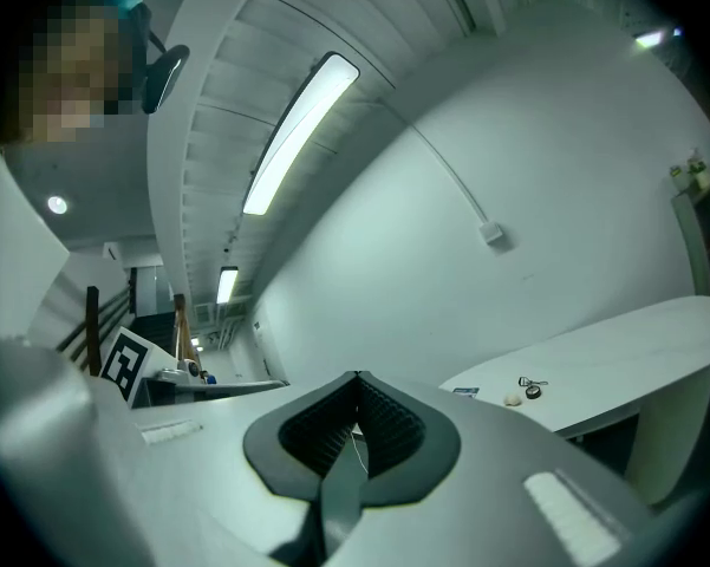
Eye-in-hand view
> Which has more distance from the camera: the spot at pixel x=345, y=234 or the spot at pixel x=242, y=298?
spot at pixel x=242, y=298
> Taking 0.3m as the threshold, is the spot at pixel x=445, y=383 beyond it from the camera?
Yes
> How much is the distance from the spot at pixel x=226, y=298 to the spot at pixel x=227, y=187? I need it in m.
1.82
> If I drew a straight line from the spot at pixel x=347, y=305 to the spot at pixel x=331, y=288, how long would it be? I need it in m.
0.23
